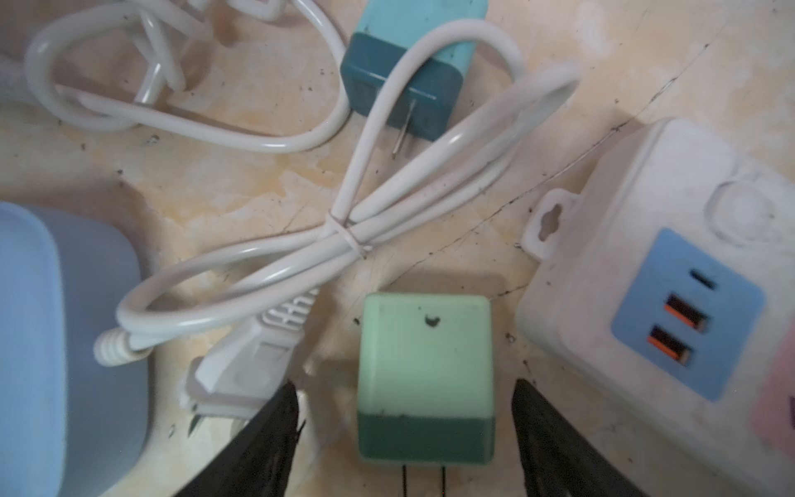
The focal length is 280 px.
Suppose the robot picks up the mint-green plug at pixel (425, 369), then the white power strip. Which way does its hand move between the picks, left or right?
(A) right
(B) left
A
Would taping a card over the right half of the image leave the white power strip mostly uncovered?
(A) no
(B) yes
A
